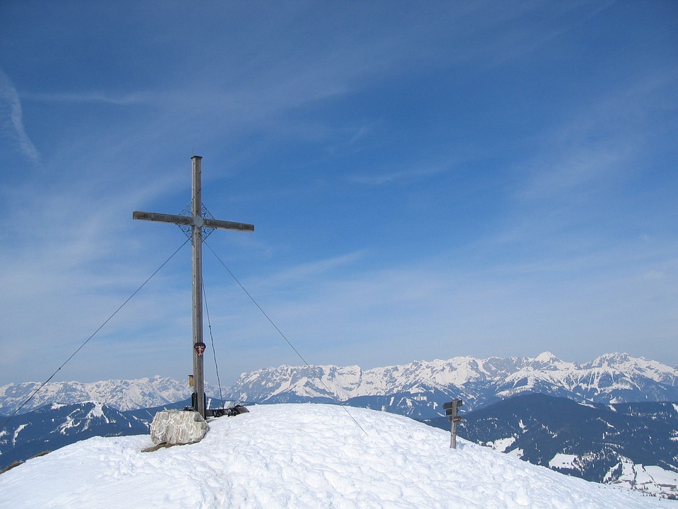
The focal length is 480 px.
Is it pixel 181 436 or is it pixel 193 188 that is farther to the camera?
pixel 193 188

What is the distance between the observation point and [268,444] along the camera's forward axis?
1648cm

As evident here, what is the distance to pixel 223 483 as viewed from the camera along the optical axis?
13.7 meters

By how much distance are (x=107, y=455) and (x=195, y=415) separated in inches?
128

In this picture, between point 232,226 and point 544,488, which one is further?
point 232,226

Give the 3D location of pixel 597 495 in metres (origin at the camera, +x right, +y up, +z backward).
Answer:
(9.83, -9.19, -18.28)

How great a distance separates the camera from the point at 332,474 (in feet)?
48.7

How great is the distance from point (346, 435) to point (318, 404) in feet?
17.5

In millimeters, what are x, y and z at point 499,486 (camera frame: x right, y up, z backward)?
(5366, -7725, -16031)

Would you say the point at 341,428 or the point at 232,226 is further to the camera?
the point at 232,226

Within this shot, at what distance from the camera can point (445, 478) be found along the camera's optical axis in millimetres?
15734

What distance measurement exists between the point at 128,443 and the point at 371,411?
1011 centimetres

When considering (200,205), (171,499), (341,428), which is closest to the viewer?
(171,499)

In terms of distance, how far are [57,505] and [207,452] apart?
4.41 m

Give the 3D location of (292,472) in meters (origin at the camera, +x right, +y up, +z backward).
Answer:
(-1.44, -6.67, -14.70)

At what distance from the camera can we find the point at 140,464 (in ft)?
48.6

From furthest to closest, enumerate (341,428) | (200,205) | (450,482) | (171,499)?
(200,205), (341,428), (450,482), (171,499)

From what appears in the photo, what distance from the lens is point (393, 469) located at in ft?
51.4

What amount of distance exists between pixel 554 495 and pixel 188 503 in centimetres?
1193

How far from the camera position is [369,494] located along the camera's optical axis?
46.0 ft

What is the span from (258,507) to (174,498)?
2.23 meters

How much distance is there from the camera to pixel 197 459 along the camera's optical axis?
15.0 m

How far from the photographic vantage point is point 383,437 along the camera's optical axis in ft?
59.1
